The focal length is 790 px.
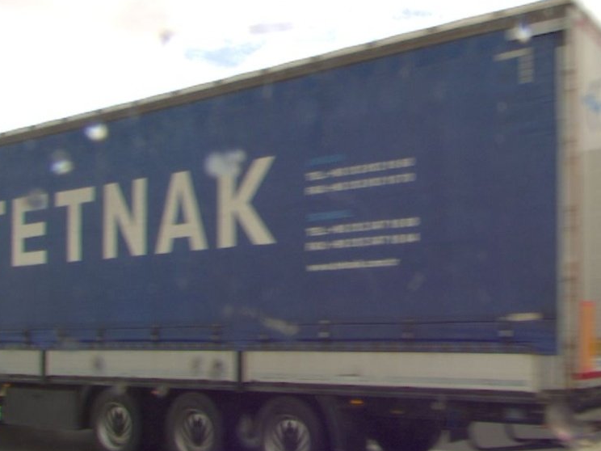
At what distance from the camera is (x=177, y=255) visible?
29.2 ft

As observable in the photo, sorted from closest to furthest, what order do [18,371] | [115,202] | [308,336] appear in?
[308,336] → [115,202] → [18,371]

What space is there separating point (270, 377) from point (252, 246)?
1.29m

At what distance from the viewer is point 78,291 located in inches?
390

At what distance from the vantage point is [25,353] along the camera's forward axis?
1056cm

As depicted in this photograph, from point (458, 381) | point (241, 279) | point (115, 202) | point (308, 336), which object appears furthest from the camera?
point (115, 202)

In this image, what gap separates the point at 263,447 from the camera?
789cm

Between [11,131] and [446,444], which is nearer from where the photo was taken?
[446,444]

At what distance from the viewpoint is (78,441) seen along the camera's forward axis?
11603 millimetres

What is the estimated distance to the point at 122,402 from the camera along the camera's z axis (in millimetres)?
9345

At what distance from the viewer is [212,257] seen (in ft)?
28.0

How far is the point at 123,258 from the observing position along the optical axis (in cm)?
946

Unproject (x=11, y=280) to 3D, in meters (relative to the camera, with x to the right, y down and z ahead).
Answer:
(-3.65, 0.72, 10.83)

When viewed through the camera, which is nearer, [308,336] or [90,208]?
[308,336]

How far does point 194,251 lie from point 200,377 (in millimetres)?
1282

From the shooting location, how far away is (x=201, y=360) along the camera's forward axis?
27.7 ft

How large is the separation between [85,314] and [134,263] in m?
1.01

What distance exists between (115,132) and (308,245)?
3.21 meters

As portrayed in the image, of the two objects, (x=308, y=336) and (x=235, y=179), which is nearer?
(x=308, y=336)

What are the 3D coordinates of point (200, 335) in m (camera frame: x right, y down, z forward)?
(-1.03, 1.12, 8.56)

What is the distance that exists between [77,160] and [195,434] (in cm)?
361

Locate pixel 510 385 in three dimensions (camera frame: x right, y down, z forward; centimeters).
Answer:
(169, 123, 616)

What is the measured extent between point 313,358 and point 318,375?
181 millimetres
